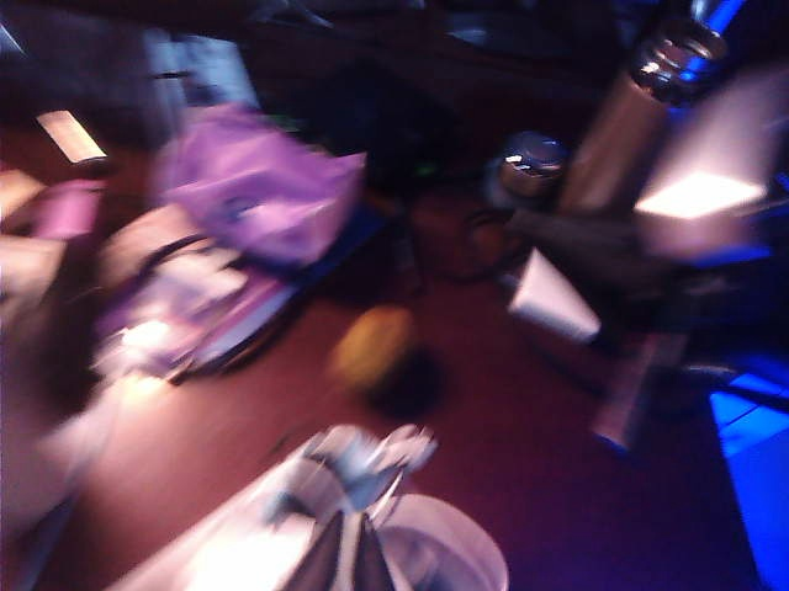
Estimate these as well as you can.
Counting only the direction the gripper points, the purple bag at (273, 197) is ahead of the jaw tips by 36.9 centimeters.
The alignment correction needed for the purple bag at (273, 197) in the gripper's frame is 10.1 centimeters to the left and 7.0 centimeters down.
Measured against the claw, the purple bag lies left.
